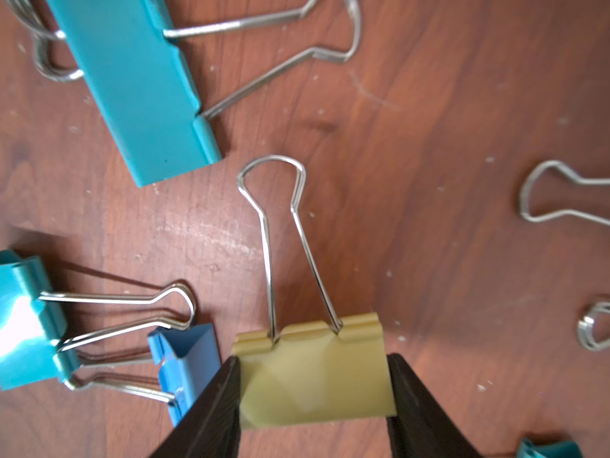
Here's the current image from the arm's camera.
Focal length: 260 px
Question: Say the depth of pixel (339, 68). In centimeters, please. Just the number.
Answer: 8.1

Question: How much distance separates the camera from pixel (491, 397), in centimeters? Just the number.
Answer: 11.7

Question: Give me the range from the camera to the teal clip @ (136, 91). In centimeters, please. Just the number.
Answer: 7.5

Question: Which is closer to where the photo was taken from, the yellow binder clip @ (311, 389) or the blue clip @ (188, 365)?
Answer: yellow binder clip

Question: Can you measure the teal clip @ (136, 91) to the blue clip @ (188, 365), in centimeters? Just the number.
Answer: 8.9

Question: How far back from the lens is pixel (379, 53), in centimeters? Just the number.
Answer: 7.8

